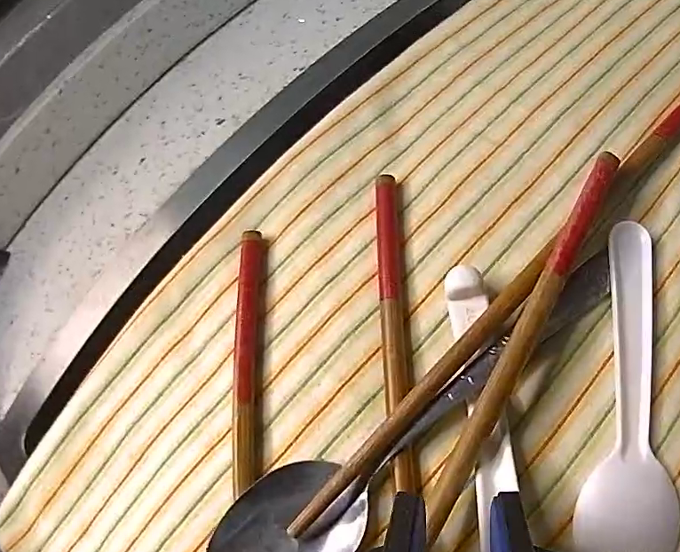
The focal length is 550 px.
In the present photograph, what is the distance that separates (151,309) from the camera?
0.622 feet

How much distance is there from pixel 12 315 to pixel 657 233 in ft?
1.032

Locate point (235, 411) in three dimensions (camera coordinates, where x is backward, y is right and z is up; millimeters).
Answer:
(-163, -33, -40)

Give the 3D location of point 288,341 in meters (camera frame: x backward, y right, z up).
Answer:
(-0.173, -0.016, -0.020)

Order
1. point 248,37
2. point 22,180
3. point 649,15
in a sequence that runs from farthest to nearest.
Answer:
point 248,37 → point 22,180 → point 649,15

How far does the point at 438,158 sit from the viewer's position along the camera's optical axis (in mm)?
189

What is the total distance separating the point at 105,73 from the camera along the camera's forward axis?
29.3 cm

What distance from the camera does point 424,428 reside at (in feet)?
0.477

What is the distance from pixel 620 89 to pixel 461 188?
79 mm

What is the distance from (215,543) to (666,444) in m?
0.131

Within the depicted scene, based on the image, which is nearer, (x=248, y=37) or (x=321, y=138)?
(x=321, y=138)

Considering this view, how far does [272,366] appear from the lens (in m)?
0.171

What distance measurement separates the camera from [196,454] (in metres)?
0.165

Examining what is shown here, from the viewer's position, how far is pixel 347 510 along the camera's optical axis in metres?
0.139

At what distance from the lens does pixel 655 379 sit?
0.137 meters

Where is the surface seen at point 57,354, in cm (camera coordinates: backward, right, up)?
(-24.7, -14.4, -3.2)

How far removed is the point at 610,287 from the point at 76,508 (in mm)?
196

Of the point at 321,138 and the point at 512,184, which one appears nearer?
the point at 512,184

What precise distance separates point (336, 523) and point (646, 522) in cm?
8.6

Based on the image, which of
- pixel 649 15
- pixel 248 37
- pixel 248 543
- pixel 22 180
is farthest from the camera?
pixel 248 37

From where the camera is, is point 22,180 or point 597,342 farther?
point 22,180

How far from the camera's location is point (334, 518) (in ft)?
0.453

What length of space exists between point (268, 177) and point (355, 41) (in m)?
0.130
